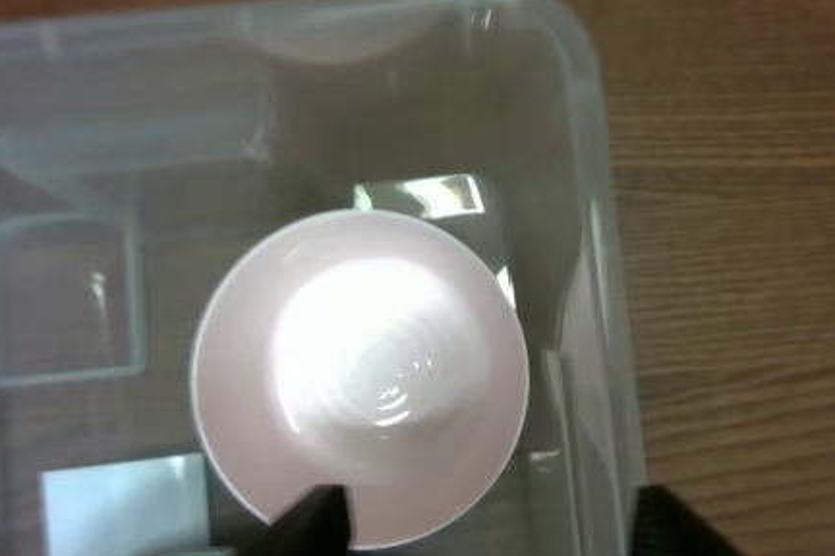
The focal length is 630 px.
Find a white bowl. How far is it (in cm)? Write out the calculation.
Pixel: (362, 356)
Opposite edges: (202, 325), (521, 426)
Apparent span = √((521 − 202)² + (426 − 325)²) = 335 px
Real span ≈ 12.1 cm
Depth = focal length × real span ÷ apparent span = 630 × 12.1 ÷ 335 = 22.8 cm
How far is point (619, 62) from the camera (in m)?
0.300
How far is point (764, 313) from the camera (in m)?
0.290
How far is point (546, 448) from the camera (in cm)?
28.5
